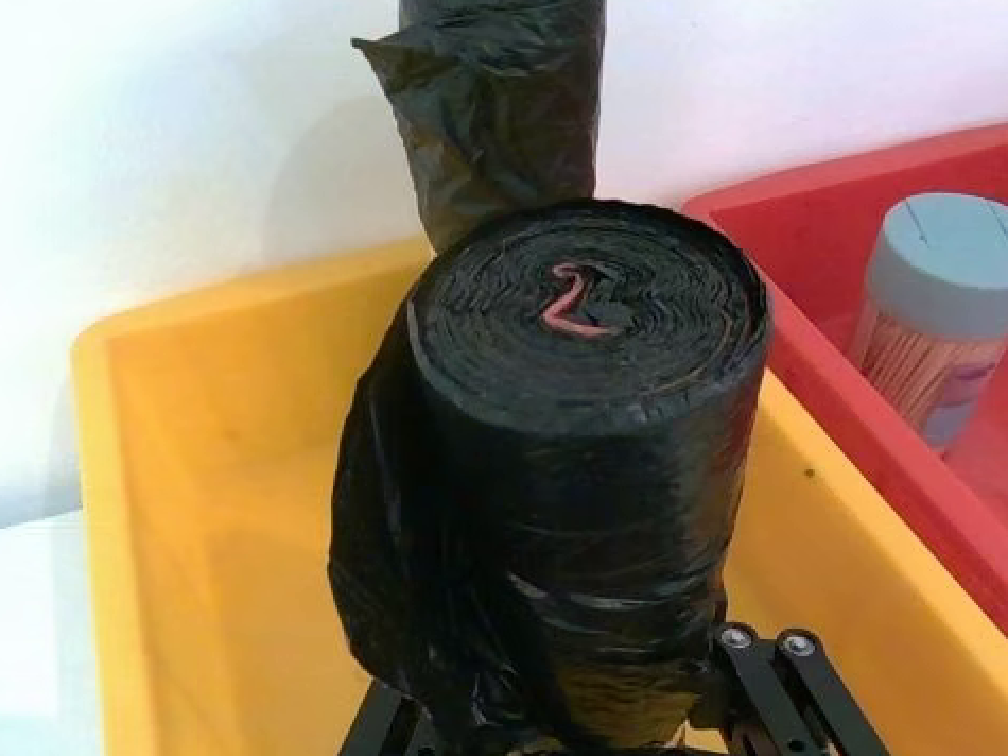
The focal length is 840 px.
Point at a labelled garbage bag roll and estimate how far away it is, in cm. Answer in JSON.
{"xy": [544, 444], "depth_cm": 8.4}
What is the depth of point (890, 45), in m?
0.297
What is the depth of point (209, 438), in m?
0.275
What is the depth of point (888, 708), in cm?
19.9
